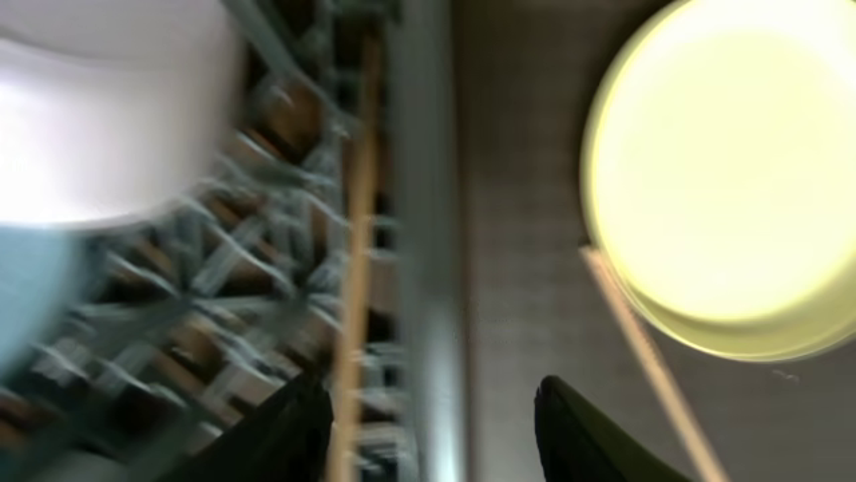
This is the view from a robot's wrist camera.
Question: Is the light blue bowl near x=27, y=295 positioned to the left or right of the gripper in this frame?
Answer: From what I can see, left.

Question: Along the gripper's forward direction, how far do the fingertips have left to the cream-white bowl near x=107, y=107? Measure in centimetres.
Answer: 4.5 cm more.

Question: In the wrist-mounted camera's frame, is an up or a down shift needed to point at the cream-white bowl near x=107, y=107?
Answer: That's a move up.

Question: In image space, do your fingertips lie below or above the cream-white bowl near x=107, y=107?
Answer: In the photo, the fingertips are below the cream-white bowl near x=107, y=107.

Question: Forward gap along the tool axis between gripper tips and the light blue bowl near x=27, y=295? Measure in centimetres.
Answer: Something like 4.4 cm.

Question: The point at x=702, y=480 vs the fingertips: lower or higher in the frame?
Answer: The point at x=702, y=480 is lower in the frame.

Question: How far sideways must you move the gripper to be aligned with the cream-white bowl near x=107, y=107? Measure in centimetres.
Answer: Looks like 8.4 cm left.

